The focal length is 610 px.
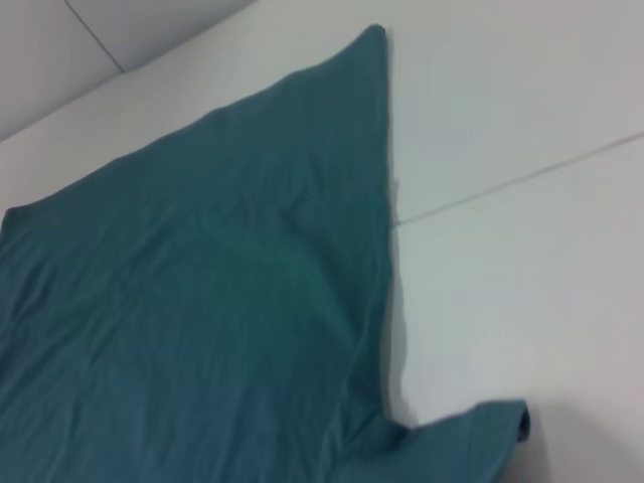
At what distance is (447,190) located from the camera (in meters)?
0.402

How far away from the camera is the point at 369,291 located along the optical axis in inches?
14.61

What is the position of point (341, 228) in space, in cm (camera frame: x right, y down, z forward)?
(1.0, -1.0, 43.0)

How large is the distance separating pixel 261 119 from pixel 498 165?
0.982 feet

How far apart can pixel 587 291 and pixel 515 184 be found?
0.095 m

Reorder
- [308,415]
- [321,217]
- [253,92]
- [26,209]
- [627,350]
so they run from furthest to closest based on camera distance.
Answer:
[26,209] > [253,92] > [321,217] > [308,415] > [627,350]

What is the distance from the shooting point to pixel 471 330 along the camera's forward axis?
1.044 feet

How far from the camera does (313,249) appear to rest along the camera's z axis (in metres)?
0.431

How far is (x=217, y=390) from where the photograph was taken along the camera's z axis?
382mm

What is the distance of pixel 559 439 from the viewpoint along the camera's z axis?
0.259 metres

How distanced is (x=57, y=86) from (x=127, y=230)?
21.55 inches

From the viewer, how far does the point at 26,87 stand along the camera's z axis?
1.028 metres

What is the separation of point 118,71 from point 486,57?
0.699 m

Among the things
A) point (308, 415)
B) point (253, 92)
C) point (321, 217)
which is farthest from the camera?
point (253, 92)

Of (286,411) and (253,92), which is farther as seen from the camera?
(253,92)

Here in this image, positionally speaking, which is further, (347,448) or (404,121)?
(404,121)

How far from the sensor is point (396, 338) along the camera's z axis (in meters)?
0.339

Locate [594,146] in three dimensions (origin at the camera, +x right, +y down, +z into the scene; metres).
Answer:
(0.157, -0.057, 0.362)

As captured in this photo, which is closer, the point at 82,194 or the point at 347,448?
the point at 347,448

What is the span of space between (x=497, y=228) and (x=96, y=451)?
0.294 metres

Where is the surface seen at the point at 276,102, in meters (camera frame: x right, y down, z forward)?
(-0.053, -0.146, 0.629)

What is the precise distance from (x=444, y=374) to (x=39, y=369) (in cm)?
36.2

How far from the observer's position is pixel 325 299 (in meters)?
0.386
